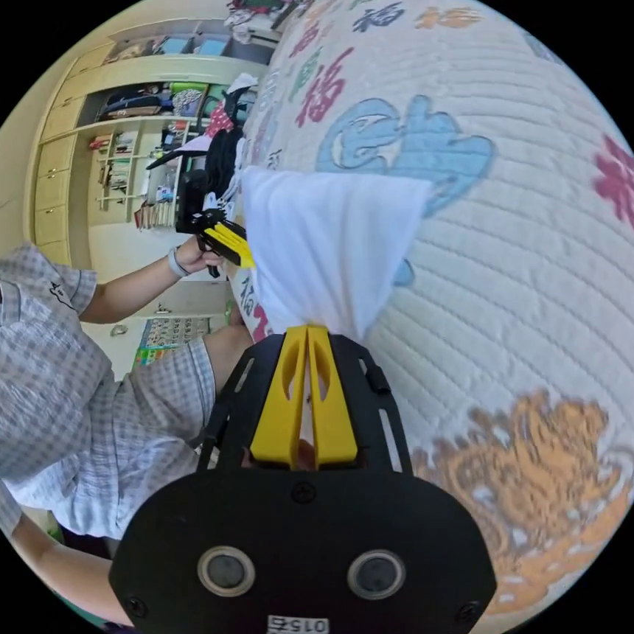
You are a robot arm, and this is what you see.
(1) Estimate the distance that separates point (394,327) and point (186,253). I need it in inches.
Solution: Approximately 14.5 in.
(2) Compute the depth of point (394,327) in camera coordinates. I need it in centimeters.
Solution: Approximately 10.2 cm.
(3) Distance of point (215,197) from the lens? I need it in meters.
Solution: Approximately 0.567 m.
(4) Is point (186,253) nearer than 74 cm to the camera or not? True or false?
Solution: True.
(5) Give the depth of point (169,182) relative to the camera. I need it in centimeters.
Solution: Approximately 152.5 cm.
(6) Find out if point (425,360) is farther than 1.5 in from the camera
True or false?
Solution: True.
